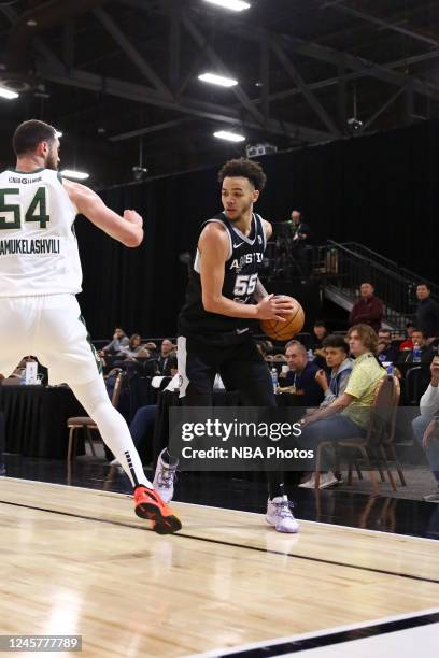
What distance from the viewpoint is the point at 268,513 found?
395cm

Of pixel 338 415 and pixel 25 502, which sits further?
pixel 338 415

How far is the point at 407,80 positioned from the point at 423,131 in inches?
84.5

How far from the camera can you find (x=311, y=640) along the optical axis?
2.05 m

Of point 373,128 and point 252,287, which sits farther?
point 373,128

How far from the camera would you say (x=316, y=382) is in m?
6.83

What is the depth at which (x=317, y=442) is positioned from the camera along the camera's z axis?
5914 millimetres

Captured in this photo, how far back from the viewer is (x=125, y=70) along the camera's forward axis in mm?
16906

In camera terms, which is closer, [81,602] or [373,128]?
[81,602]

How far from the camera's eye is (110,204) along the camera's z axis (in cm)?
2016

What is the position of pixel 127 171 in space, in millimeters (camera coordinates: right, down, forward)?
(-2323, -3980, 21766)

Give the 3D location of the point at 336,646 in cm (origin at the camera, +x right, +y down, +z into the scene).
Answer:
(27, 74, 201)

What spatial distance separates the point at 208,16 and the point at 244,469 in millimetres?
10205

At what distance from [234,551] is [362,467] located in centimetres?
398

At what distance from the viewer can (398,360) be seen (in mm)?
10445

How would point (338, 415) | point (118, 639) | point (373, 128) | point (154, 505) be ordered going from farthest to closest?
1. point (373, 128)
2. point (338, 415)
3. point (154, 505)
4. point (118, 639)

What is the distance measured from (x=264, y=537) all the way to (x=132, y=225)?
1439 millimetres

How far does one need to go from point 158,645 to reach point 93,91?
676 inches

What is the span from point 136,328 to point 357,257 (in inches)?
233

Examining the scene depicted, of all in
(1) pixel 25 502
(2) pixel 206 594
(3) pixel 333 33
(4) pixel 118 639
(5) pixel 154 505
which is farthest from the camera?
(3) pixel 333 33

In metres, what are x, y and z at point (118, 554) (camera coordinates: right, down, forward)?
(-0.37, 0.83, 3.18)

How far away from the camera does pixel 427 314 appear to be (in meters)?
11.8

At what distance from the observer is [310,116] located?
19.4 m
